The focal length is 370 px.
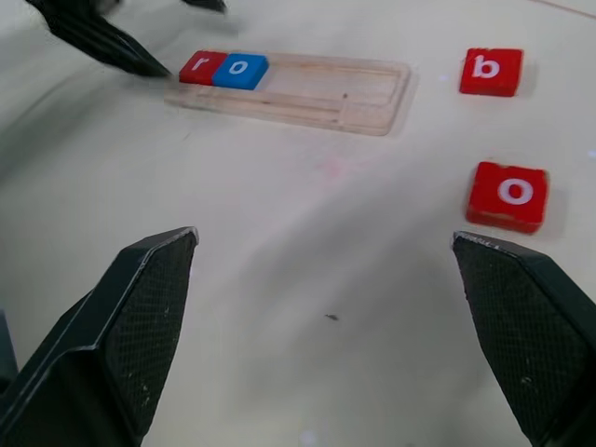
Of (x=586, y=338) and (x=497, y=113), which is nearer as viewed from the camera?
(x=586, y=338)

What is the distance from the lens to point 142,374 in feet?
0.222

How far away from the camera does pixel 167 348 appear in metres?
0.080

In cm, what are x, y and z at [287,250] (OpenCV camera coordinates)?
(-0.3, 1.4, 18.5)

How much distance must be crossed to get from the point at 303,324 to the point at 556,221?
0.397ft

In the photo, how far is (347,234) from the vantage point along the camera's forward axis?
183mm

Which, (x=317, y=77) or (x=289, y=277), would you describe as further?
(x=317, y=77)

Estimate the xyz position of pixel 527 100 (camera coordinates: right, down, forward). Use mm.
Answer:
(130, -68, 201)

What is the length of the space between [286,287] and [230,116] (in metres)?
0.134

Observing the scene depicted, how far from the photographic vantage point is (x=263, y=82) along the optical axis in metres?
0.265

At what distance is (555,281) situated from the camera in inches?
2.66

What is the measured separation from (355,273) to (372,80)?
0.140 metres

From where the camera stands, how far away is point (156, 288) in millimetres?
74

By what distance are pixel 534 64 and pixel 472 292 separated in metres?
0.189

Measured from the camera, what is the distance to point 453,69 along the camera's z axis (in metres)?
0.228

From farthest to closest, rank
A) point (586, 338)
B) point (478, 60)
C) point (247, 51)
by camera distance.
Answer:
1. point (247, 51)
2. point (478, 60)
3. point (586, 338)

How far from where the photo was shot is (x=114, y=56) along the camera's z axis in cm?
26.1

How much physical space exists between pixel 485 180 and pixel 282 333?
0.384 feet

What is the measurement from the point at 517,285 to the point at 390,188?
0.405 feet

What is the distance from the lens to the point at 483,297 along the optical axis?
0.284 feet

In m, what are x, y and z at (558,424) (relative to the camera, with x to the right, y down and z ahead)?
(0.046, 0.035, 0.063)

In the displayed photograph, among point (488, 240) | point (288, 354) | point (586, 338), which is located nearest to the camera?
point (586, 338)

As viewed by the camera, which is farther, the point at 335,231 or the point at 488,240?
the point at 335,231
